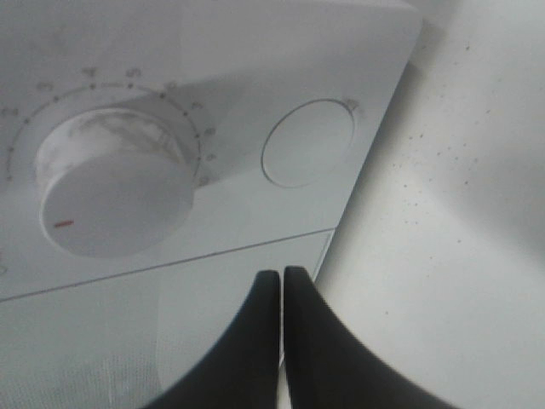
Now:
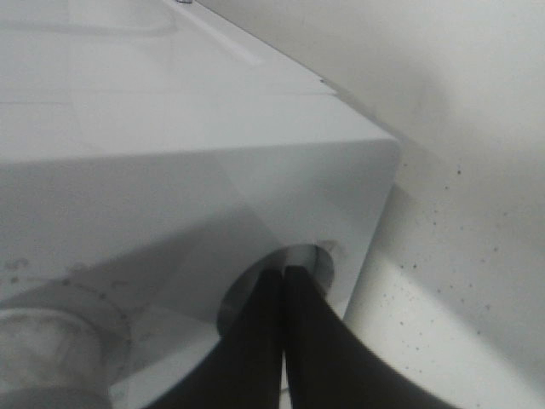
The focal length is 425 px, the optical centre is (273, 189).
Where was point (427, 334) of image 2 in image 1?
[424, 190]
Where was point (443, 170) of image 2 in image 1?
[454, 49]
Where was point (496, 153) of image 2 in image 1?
[499, 29]
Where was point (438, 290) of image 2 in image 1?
[438, 153]
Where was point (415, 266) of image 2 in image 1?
[421, 135]
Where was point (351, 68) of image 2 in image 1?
out of view
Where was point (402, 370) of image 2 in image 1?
[401, 222]
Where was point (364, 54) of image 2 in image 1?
out of view
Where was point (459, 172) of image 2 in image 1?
[467, 48]
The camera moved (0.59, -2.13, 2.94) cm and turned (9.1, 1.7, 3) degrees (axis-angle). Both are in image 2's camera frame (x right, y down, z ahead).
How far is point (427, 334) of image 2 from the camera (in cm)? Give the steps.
In image 1: (424, 190)
Lens distortion: small
Without the rotation = (424, 190) rotated by (-9.1, -1.7, -3) degrees = (413, 250)
Disparity in y = 250 − 334 = -84 px
Pixels from centre = 250 − 189 = 61 px
Depth = (focal length × move down − pixels from centre × move ahead) / disparity = (425 × (-2.13) − 61 × 2.94) / (-84) = (-905.25 − 179.34) / (-84) = -1084.59 / (-84) = 12.9 cm
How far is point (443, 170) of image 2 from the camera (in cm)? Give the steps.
In image 1: (454, 49)
Lens distortion: small
Without the rotation = (454, 49) rotated by (-9.1, -1.7, -3) degrees = (427, 113)
Disparity in y = 113 − 170 = -57 px
Pixels from centre = 113 − 189 = -76 px
Depth = (focal length × move down − pixels from centre × move ahead) / disparity = (425 × (-2.13) − (-76) × 2.94) / (-57) = (-905.25 − (-223.44)) / (-57) = -681.81 / (-57) = 12.0 cm
